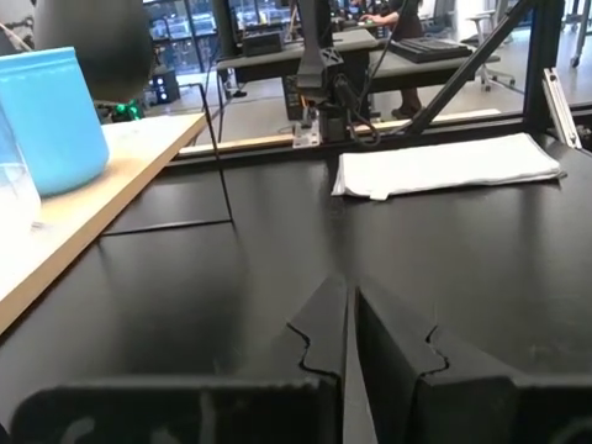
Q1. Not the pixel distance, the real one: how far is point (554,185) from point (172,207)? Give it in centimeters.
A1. 54.8cm.

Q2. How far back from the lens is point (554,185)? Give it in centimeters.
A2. 50.4cm.

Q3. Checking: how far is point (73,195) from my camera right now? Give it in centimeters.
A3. 29.7cm.

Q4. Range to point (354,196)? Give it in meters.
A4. 0.568m.

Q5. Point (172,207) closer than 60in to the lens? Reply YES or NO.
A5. YES.

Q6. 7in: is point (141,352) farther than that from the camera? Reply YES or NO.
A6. YES.

